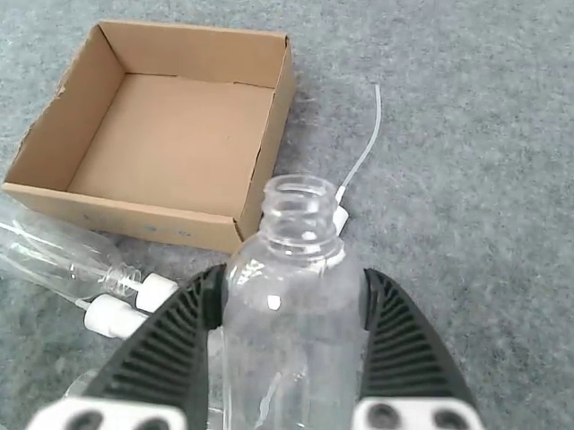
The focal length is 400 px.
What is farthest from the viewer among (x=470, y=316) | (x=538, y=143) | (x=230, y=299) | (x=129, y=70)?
(x=129, y=70)

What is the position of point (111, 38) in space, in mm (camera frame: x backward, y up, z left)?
(-328, 143, 149)

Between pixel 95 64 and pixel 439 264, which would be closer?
pixel 439 264

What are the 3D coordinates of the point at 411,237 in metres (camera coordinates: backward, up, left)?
(-0.269, -0.014, -0.077)

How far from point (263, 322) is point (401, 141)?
226mm

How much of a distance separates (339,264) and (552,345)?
0.593 ft

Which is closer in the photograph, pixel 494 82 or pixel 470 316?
pixel 470 316

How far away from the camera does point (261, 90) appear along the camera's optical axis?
33.9 centimetres

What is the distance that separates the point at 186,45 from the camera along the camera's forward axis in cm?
32.1

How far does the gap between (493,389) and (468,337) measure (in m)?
0.029

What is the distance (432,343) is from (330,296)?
0.033 meters

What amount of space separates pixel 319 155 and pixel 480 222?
0.401 ft

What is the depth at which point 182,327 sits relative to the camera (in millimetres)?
103

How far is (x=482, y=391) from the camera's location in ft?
0.730

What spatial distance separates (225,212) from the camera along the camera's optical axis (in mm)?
288

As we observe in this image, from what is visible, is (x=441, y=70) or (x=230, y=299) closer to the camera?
(x=230, y=299)

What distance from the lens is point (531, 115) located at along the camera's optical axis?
1.018 ft

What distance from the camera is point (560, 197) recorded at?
27.5 cm

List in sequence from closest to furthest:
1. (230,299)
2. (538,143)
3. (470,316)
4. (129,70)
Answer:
(230,299)
(470,316)
(538,143)
(129,70)

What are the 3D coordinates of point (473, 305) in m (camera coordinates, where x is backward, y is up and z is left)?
(-0.245, -0.054, -0.108)

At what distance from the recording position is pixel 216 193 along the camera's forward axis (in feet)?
0.972

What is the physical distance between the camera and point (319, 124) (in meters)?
0.322

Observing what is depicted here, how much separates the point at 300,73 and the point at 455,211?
0.581 ft
